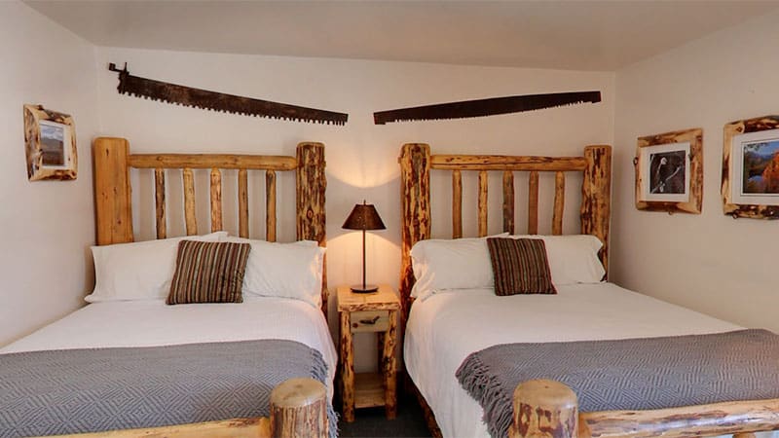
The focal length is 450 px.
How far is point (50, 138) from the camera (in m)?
2.131
